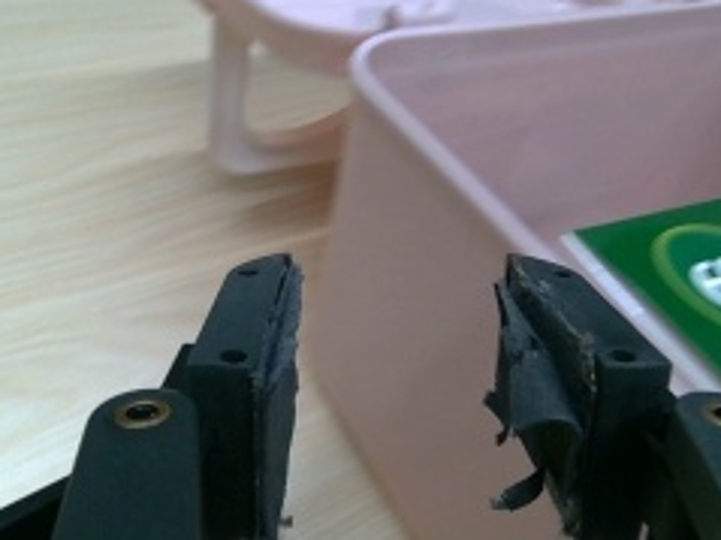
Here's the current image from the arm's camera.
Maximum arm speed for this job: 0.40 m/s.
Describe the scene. Two black gripper fingers with worn, peeling inner surfaces are in front of a pink plastic bin on a light wood-grain surface. A green item with a white edge is in the bin at the right. Another pink plastic piece is behind the bin, blurred.
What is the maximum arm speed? 0.40 m/s
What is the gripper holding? The gripper isn't holding anything between its fingers.
Point (577, 463) and point (291, 95): how much farther off is the second one? Roughly is fine. Write numbers in words. Thirty-one centimetres
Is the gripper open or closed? It is open.
What's the camera depth reading for point (659, 34)? Roughly is fine. Write numbers in words. Twenty-four centimetres
